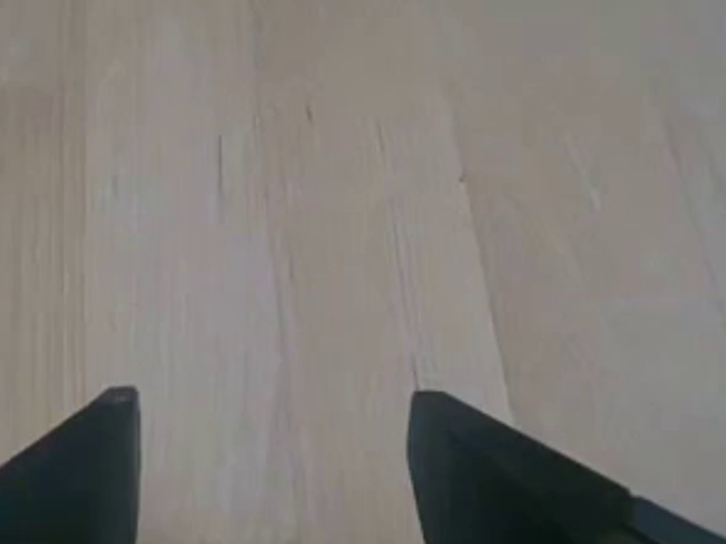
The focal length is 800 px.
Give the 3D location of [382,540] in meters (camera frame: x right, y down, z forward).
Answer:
(0.003, 0.054, 0.163)

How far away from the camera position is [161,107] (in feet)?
0.673

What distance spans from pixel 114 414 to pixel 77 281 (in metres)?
0.105

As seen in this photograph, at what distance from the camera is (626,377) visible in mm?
176

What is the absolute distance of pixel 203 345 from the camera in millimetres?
180

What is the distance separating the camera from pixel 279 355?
17.9cm

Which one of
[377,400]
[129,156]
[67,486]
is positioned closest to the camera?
[67,486]

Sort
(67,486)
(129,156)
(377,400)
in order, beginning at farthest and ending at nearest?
(129,156) → (377,400) → (67,486)

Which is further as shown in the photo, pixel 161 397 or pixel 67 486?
pixel 161 397

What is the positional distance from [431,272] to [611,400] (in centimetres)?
4.5

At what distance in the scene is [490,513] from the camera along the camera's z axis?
85 millimetres

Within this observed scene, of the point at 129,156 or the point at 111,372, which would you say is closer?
the point at 111,372

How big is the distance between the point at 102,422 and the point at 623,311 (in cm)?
12.6

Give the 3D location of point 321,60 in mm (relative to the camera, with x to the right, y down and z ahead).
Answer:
(-12, -54, 209)

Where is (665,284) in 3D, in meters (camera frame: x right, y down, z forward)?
(0.062, 0.003, 0.184)

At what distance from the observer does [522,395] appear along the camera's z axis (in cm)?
17.5

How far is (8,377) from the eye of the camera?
177 millimetres

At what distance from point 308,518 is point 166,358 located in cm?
4.8

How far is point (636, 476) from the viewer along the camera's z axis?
0.168m

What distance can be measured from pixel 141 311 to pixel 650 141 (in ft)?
0.402

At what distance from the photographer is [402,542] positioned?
0.163 metres

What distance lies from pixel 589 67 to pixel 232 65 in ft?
0.285

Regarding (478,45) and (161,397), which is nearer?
(161,397)
